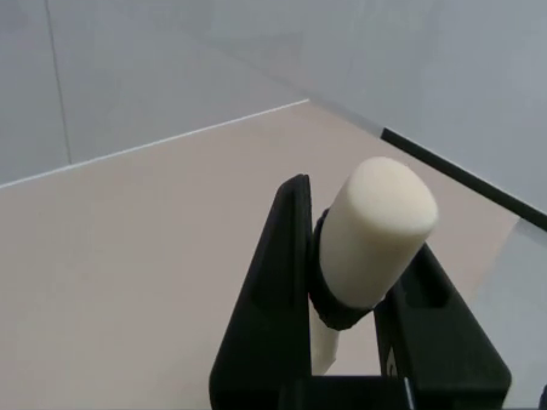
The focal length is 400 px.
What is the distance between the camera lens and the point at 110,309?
42.2cm

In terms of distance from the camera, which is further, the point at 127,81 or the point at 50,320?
the point at 127,81

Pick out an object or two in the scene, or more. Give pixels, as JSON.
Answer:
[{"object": "round handle", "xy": [372, 228]}]

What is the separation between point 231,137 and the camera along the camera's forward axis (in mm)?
694

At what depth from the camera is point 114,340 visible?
0.399 meters

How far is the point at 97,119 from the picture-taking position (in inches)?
21.70

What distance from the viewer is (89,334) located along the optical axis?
1.310 feet

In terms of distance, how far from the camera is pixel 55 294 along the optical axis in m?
0.421

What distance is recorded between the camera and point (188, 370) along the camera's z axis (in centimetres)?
39.3

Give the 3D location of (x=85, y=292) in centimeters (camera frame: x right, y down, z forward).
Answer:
(-19.7, 9.3, 42.9)

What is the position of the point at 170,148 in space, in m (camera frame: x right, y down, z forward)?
(-0.159, -0.086, 0.627)

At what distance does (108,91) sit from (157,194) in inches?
5.76

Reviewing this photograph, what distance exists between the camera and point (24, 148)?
50.5cm

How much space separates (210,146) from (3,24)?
30.7cm

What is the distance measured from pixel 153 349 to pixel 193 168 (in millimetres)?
288

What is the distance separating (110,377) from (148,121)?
374mm

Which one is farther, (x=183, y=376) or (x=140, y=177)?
(x=140, y=177)
